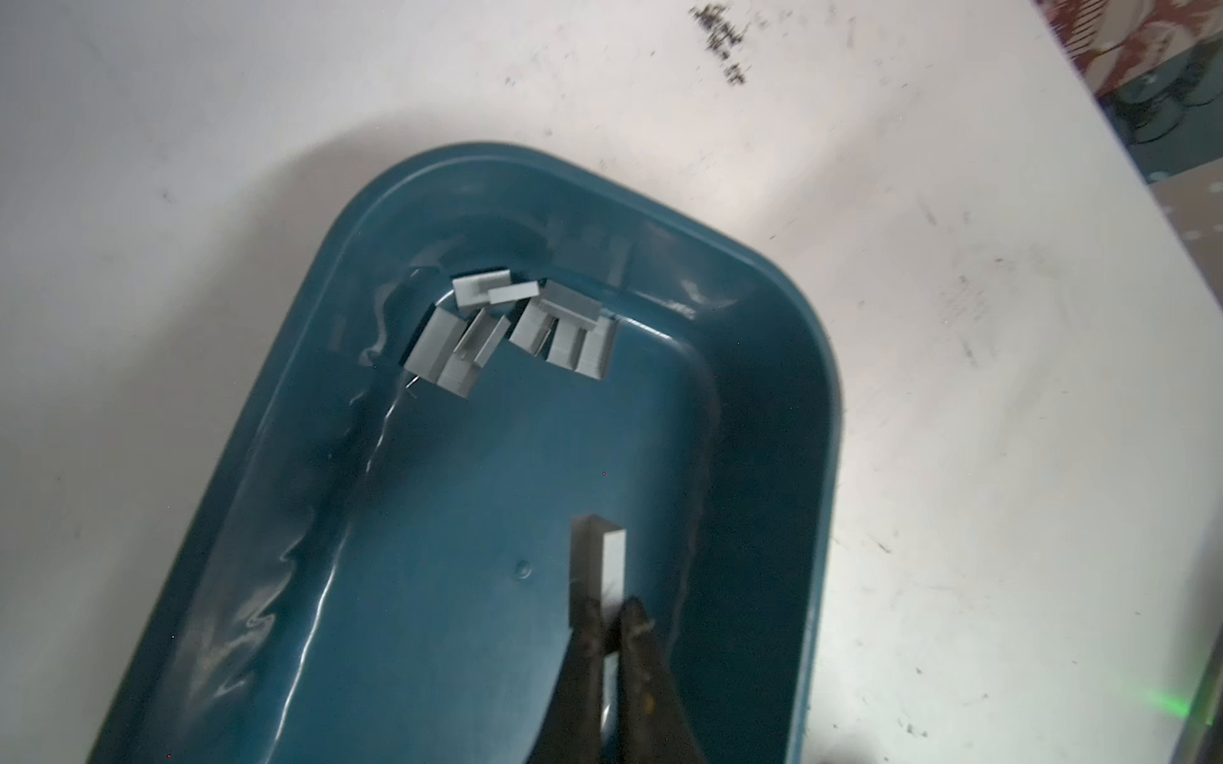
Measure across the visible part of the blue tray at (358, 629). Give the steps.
Real size ~ 17.0 cm
Edge pixels: (223, 454), (836, 454)
Size in the image = 836 - 223 = 613 px
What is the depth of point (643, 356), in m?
0.197
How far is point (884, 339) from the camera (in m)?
0.243
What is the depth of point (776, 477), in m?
0.160
